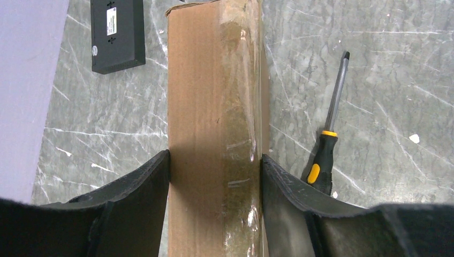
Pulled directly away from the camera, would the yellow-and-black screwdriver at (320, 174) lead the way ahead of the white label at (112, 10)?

no

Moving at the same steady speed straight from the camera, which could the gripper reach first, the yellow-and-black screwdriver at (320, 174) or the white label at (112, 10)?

the yellow-and-black screwdriver

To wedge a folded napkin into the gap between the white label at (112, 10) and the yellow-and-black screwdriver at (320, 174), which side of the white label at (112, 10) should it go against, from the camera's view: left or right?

right

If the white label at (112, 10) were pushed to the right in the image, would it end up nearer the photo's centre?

yes

